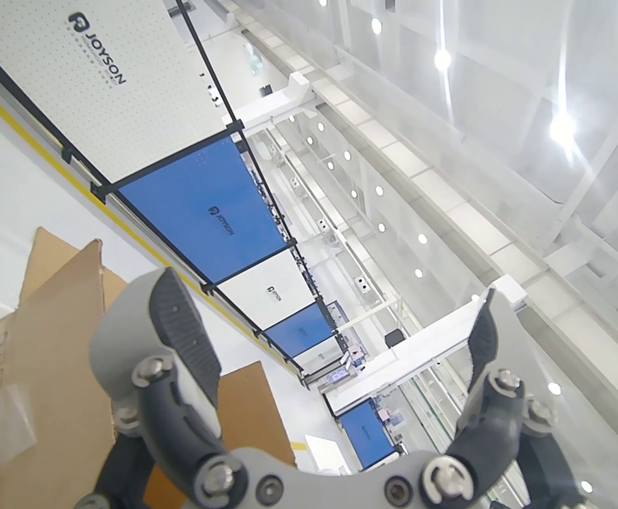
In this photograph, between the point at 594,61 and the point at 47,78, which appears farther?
the point at 594,61

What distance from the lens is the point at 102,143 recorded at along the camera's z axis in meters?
2.21

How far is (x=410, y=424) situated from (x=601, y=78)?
279.26 inches

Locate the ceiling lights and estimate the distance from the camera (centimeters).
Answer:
(563, 128), 386.7 centimeters

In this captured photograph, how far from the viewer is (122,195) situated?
8.238 feet

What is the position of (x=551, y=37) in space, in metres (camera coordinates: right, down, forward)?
(2.968, -2.708, 3.475)

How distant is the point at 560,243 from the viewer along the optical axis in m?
4.68

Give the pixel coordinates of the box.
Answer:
(45, 397)

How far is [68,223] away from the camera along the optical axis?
6.149 feet

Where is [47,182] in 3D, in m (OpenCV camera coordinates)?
(-1.552, -0.428, 1.883)

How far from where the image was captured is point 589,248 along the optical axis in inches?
167.84

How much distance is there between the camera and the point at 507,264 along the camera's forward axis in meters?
5.03

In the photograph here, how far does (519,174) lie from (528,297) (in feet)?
6.75

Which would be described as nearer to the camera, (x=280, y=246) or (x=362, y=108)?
(x=280, y=246)

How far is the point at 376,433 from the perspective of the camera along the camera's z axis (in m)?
5.93

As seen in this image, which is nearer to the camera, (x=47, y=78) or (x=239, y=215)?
(x=47, y=78)

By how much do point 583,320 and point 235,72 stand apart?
31.508 feet

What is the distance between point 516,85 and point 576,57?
2.956 ft

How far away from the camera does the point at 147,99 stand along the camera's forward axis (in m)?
2.12
